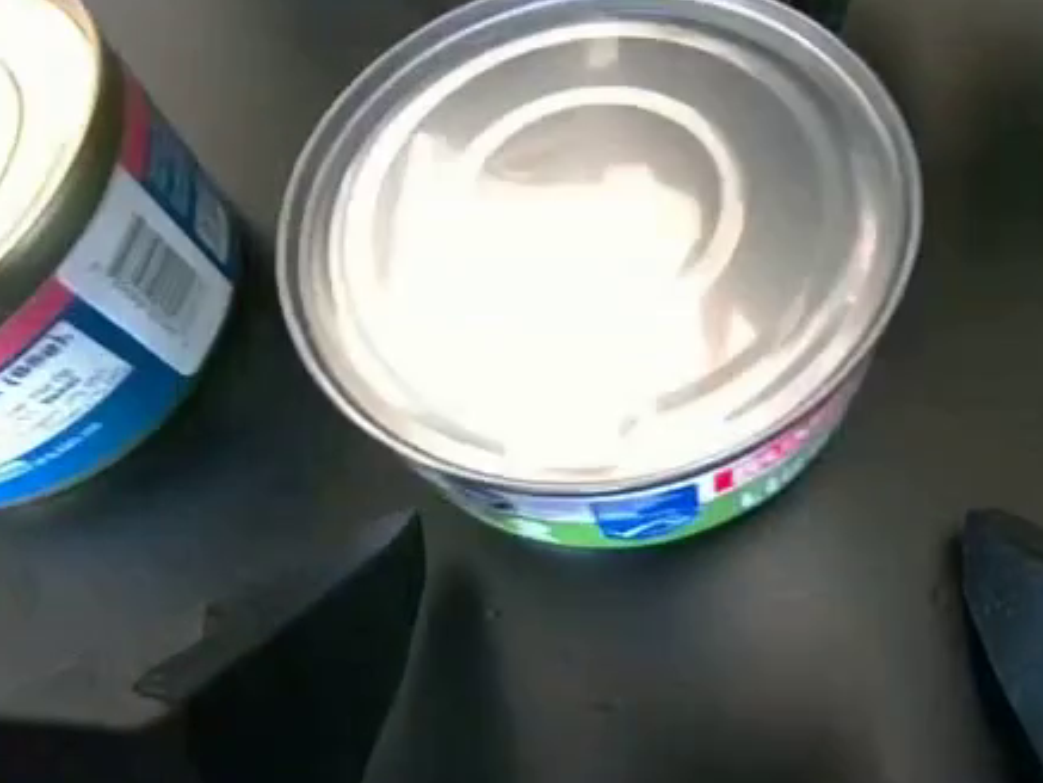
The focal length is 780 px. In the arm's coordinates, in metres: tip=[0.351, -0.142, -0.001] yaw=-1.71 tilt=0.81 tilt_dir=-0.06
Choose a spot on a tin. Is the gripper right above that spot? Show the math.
Tin: at (597, 259)
Spot straight below the gripper: (696, 543)
Error right in the picture ~ -0.011 m
Error up in the picture ~ 0.026 m
Picture right, in the arm's axes = (cos(yaw), sin(yaw)) = (cos(-1.71), sin(-1.71)) = (-0.139, -0.990)
Picture up, in the arm's axes = (-sin(yaw), cos(yaw)) = (0.990, -0.139)
Move = error right * picture right + error up * picture up = -0.011 * (-0.139, -0.990) + 0.026 * (0.990, -0.139) = (0.027, 0.007) m
Target = tip + move = (0.351, -0.142) + (0.027, 0.007) = (0.378, -0.135) m
Distance to move = sqrt(0.027**2 + 0.007**2) = 0.028 m
Lined up (within 0.02 m)? 0.028 >= 0.02, so no
